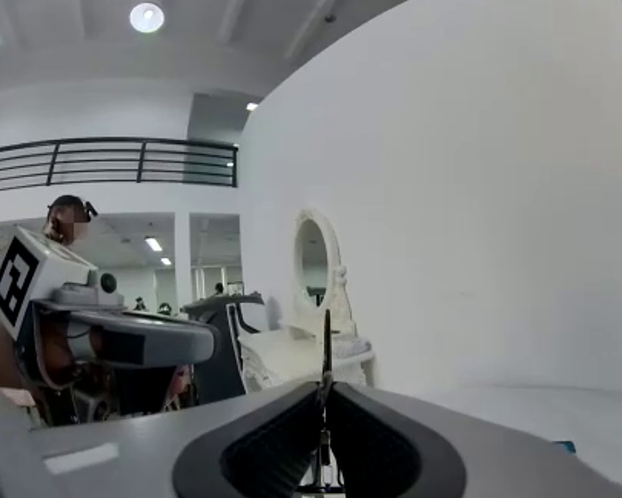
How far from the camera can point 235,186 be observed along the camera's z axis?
12.549 ft

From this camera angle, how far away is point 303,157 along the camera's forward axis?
1640 millimetres

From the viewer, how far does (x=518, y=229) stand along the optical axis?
0.497m

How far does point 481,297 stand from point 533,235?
0.235m

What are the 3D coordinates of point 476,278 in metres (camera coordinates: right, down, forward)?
(0.504, 0.081, 0.601)

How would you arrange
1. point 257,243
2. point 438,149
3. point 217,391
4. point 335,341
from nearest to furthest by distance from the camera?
point 438,149 < point 335,341 < point 217,391 < point 257,243

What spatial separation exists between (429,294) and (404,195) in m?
0.391

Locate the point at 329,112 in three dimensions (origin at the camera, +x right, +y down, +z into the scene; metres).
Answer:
(0.101, -0.842, 1.349)

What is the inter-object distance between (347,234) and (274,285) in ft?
3.906

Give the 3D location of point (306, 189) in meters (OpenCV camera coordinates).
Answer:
(-0.034, -0.408, 1.594)

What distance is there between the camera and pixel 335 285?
1.208 meters

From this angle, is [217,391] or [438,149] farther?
[217,391]

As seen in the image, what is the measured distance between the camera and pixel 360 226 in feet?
3.614

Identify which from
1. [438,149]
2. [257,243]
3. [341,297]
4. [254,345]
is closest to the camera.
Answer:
[438,149]

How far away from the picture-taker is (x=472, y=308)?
605 millimetres

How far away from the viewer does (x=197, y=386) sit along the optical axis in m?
1.680

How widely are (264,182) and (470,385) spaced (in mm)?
2393

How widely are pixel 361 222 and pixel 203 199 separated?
3.195 m

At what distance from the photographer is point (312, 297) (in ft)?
4.984

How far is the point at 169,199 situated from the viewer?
10.897ft

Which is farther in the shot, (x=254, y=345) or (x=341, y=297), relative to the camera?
(x=254, y=345)

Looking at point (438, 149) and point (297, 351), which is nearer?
point (438, 149)

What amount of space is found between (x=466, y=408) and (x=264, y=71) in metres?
6.285
